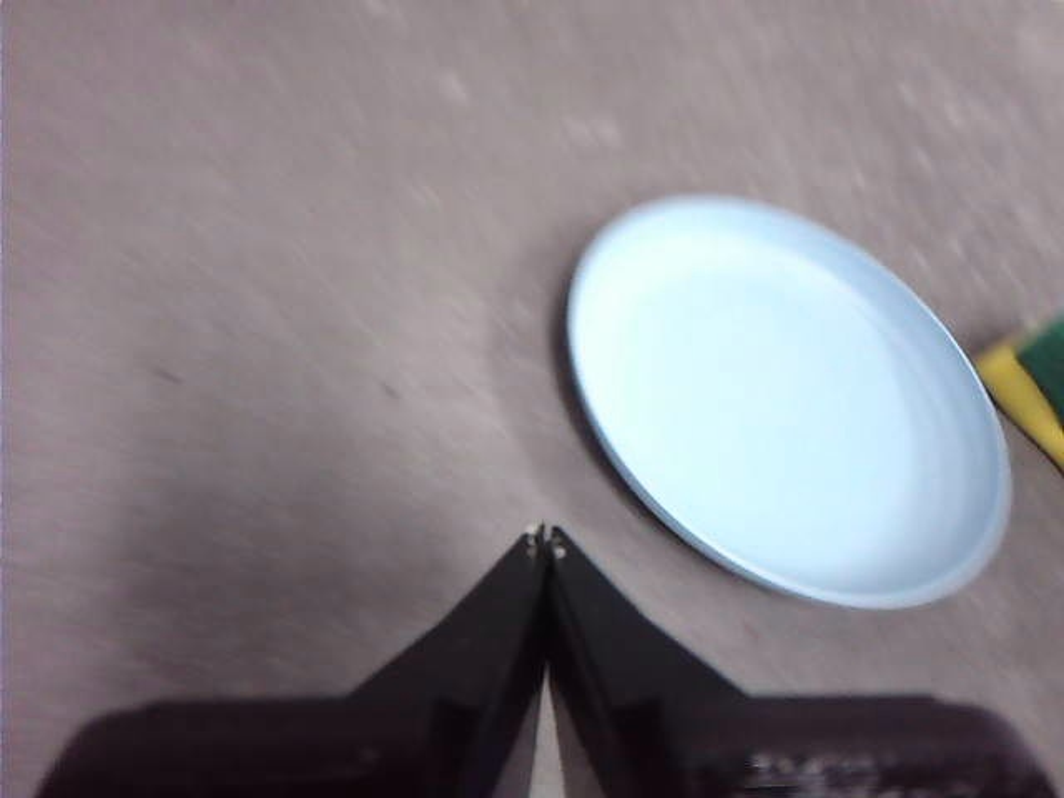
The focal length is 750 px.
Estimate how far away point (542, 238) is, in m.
0.348
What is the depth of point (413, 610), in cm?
23.8
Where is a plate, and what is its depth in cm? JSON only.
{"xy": [777, 394], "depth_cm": 33.3}
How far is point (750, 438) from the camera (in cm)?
31.5
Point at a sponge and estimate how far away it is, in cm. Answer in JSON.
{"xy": [1021, 373], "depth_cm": 38.1}
